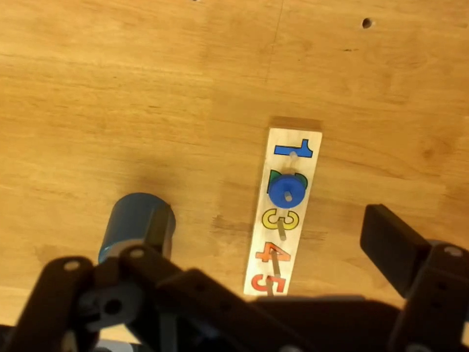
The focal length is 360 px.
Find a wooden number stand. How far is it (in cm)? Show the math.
Pixel: (292, 233)
Endpoints: (256, 209), (304, 217)
Size in the image = √((304 − 256)² + (217 − 209)²) = 49 px
Real size ≈ 5.5 cm
Distance = focal length × real size / size in the image = 360 × 5.5 / 49 = 40.4 cm
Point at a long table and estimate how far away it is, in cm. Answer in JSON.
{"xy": [38, 137], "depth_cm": 39.2}
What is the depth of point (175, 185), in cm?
40.3
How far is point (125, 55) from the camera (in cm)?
35.3
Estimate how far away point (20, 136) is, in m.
0.393
